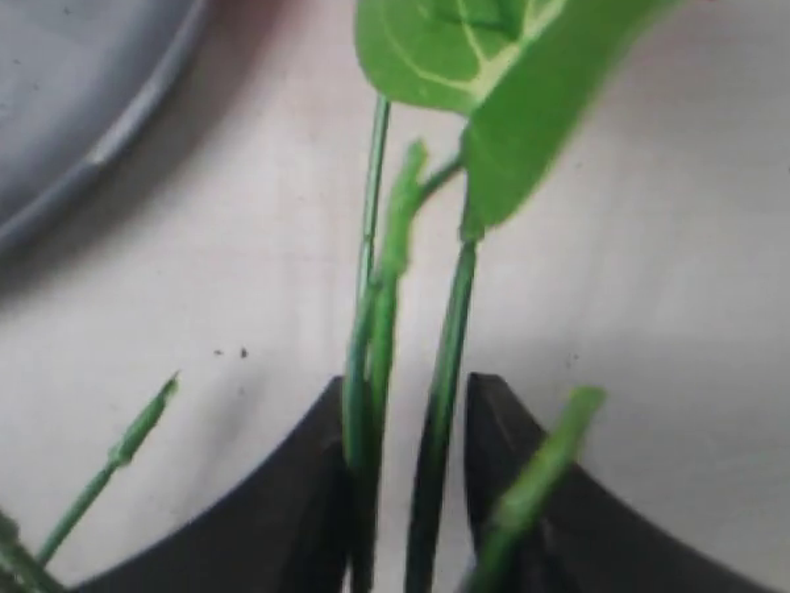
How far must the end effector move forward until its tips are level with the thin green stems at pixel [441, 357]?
0.04m
